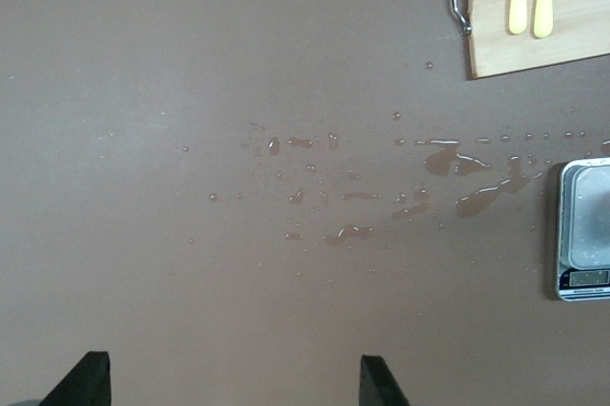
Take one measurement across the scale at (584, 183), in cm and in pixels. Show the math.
Real span ≈ 20.1 cm
Edges: (583, 160), (583, 300)
Span in pixels = 300 - 160 = 140 px
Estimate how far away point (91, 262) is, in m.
0.646
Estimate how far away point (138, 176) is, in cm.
61.8
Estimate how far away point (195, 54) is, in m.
0.582
